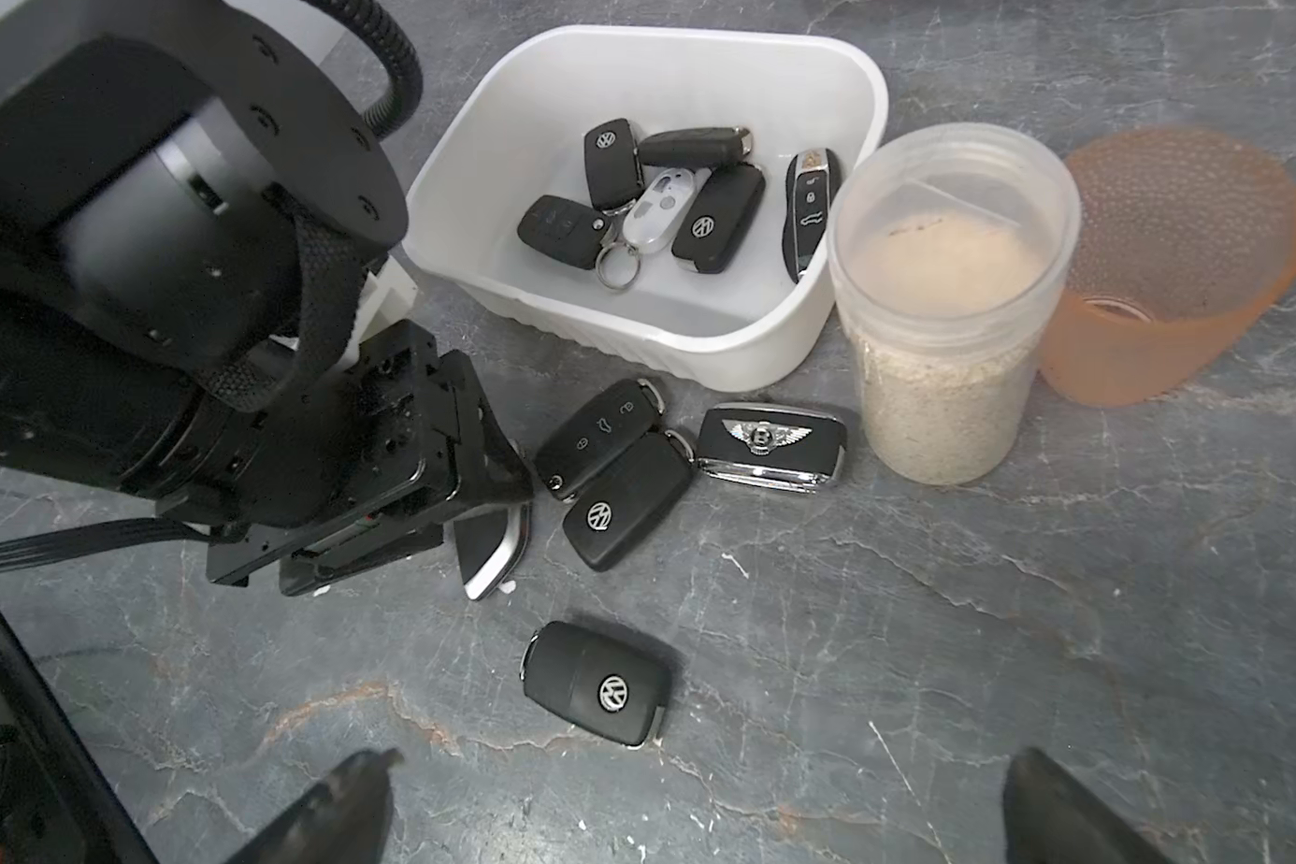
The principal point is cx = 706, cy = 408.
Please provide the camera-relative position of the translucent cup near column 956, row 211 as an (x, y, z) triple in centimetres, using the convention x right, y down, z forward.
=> 7.1, -5.0, 17.3
